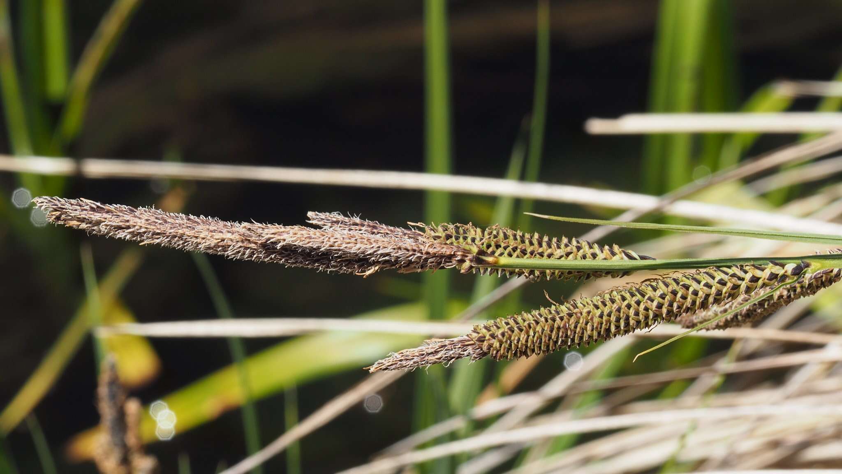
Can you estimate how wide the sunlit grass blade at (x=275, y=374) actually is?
0.007 m
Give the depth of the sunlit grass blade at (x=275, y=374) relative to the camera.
0.154 m
